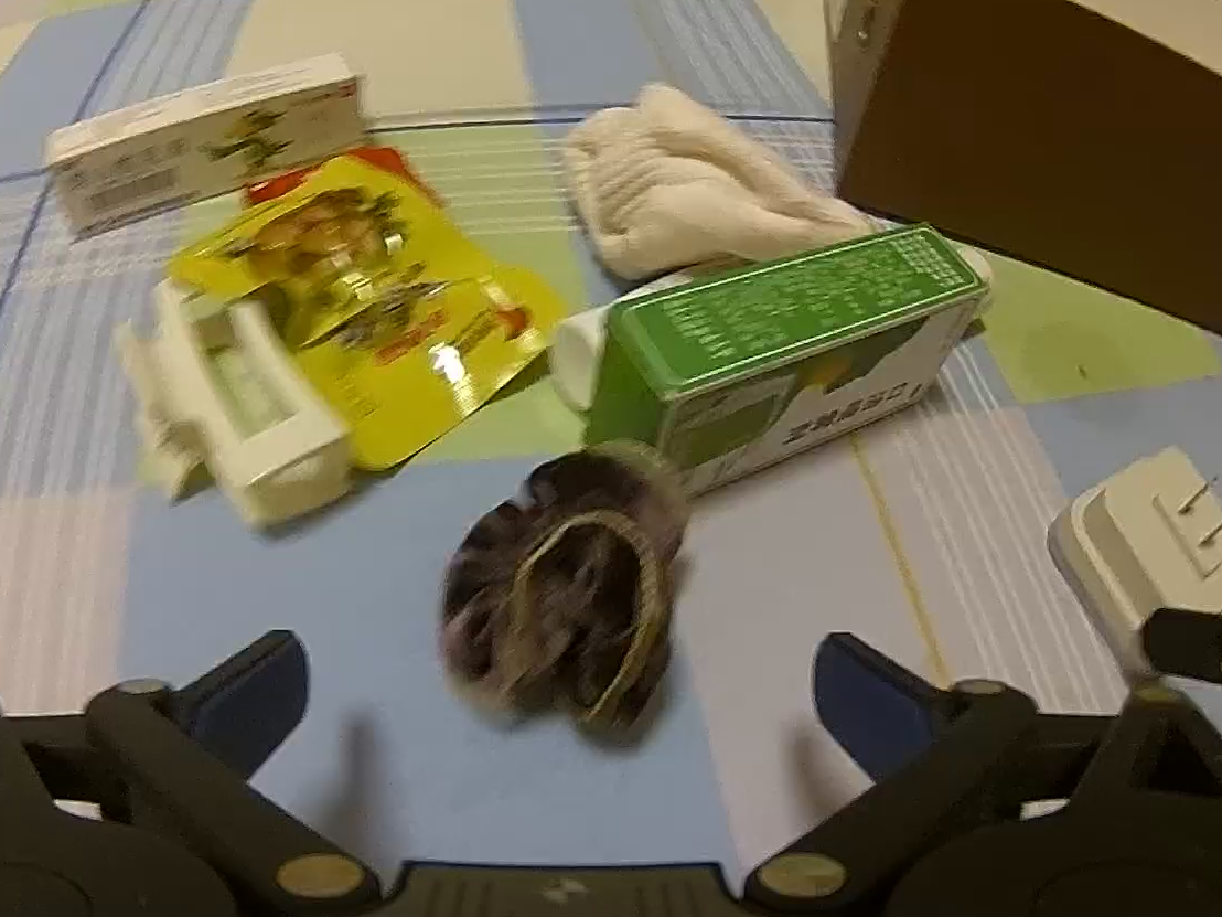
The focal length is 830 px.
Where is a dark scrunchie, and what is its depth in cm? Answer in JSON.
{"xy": [561, 598], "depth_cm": 16.8}
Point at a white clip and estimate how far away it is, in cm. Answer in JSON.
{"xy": [234, 418], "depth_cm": 20.4}
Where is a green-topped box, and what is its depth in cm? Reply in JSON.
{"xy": [779, 341], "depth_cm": 19.4}
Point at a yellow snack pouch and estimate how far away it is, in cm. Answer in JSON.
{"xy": [376, 304], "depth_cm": 23.6}
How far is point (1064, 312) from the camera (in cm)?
30.0
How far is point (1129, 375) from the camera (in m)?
0.28
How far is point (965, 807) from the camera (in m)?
0.07
